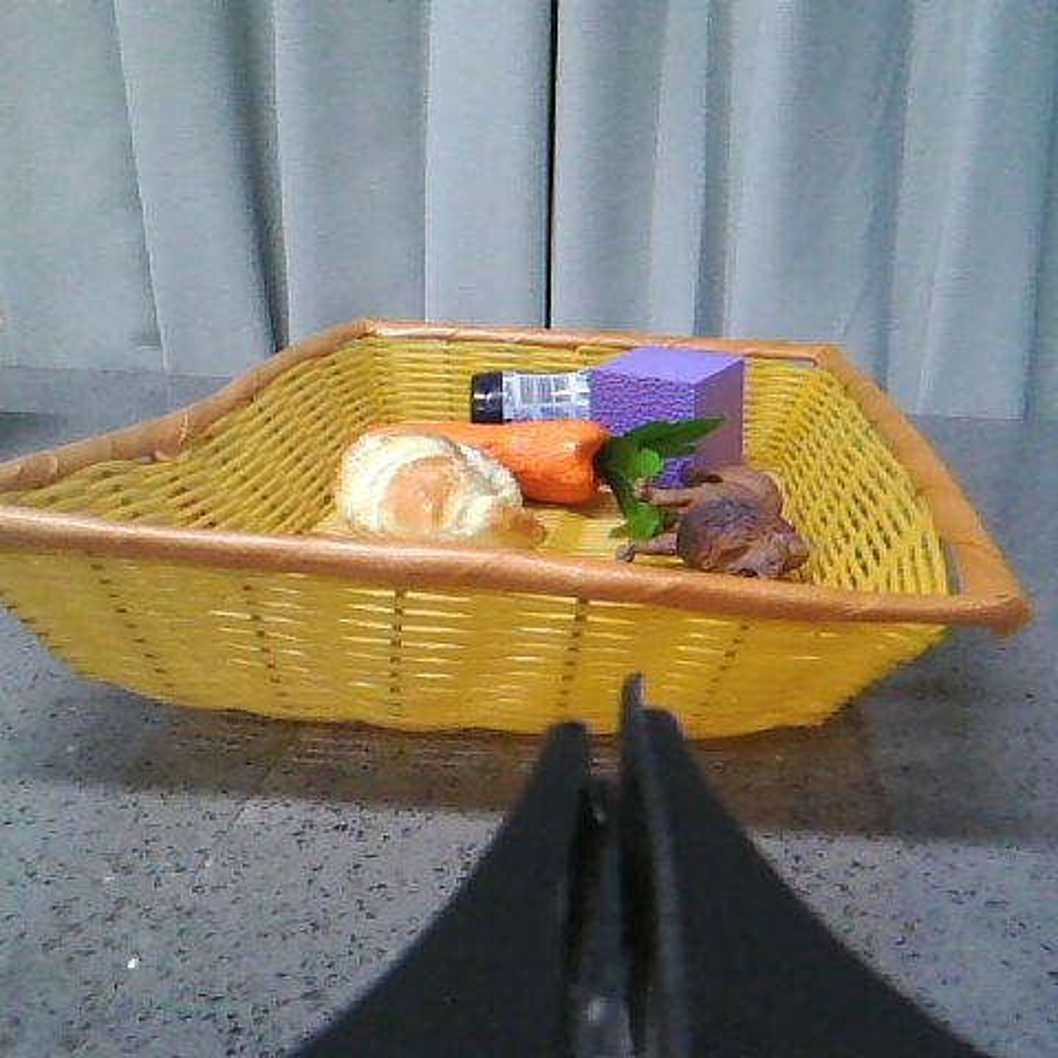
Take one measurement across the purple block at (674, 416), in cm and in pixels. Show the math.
Real size ≈ 7.8 cm
Edge pixels: (591, 416), (741, 416)
Apparent size = 741 − 591 = 150 px
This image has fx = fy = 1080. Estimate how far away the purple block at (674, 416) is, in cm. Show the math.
Depth = focal length × real size ÷ apparent size = 1080 × 7.8 ÷ 150 = 56.2 cm
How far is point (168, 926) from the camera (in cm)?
25.6
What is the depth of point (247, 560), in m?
0.264
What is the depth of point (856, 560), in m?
0.381
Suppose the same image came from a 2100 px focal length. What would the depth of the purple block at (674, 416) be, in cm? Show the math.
Depth = focal length × real size ÷ apparent size = 2100 × 7.8 ÷ 150 = 109.2 cm
